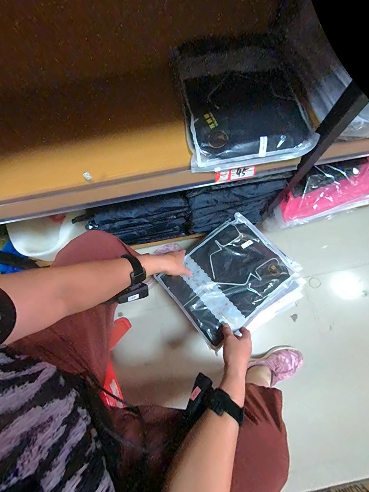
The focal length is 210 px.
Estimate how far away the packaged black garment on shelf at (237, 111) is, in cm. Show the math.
Edge pixels: (233, 37), (256, 165)
Actual size ≈ 26.0 cm
Size in pixels = √((256 - 233)² + (165 - 37)²) = 130 px
Depth = focal length × actual size / size in pixels = 210 × 26.0 / 130 = 42.0 cm
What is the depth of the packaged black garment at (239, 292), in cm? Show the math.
Edge pixels: (189, 319), (279, 248)
Actual size ≈ 33.1 cm
Size in pixels = √((279 - 189)² + (319 - 248)²) = 115 px
Depth = focal length × actual size / size in pixels = 210 × 33.1 / 115 = 60.4 cm
